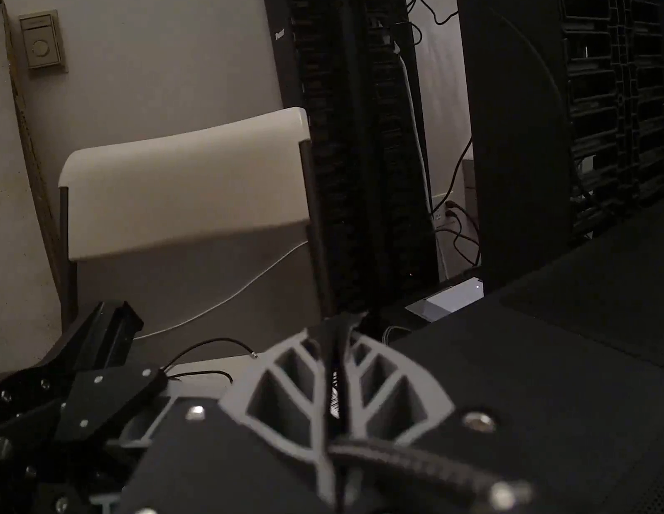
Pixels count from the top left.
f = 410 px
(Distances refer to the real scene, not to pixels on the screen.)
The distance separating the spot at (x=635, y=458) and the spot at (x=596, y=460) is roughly 0.020m.
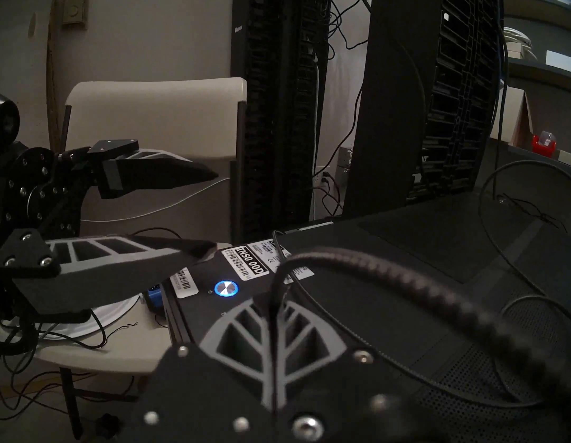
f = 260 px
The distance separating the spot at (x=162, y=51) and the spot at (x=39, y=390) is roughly 1.185m.
